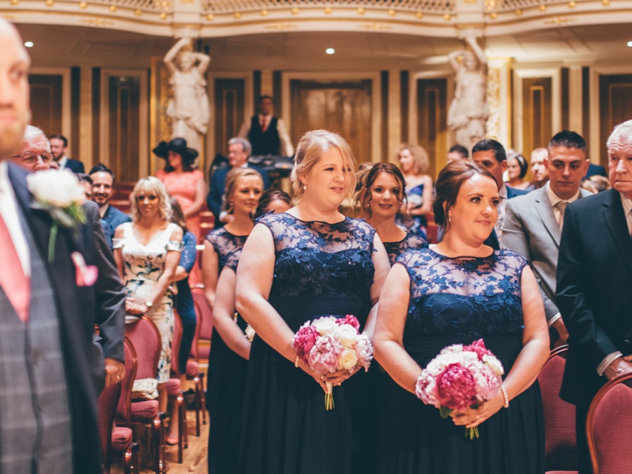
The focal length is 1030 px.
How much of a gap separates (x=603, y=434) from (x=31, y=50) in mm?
11831

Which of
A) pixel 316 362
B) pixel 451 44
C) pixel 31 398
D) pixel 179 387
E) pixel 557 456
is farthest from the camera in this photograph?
pixel 451 44

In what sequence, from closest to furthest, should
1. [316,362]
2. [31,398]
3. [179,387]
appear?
[31,398] < [316,362] < [179,387]

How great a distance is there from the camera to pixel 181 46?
41.3 feet

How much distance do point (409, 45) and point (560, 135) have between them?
9.15m

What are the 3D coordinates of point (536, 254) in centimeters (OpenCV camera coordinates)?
(91, 7, 422)

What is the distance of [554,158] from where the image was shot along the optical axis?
13.9ft

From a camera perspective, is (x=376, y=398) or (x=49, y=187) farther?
(x=376, y=398)

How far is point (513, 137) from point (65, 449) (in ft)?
42.8

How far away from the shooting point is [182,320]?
6.04 metres

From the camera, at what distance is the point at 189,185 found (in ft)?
28.2

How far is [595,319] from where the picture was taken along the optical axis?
134 inches

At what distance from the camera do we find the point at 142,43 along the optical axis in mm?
13541

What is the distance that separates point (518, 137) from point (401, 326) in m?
11.7

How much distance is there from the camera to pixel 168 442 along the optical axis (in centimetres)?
591

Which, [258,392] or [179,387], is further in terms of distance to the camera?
[179,387]

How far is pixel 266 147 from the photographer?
12550 mm

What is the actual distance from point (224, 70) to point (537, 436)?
39.9 feet

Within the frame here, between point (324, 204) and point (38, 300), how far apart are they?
1621 mm

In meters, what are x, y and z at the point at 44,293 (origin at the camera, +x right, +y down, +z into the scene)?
(-0.43, 0.09, 1.65)

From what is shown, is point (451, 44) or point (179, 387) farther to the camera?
point (451, 44)

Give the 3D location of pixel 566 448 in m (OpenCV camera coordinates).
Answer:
(0.93, 0.78, 3.80)

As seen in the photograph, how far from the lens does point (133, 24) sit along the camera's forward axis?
12.6 meters
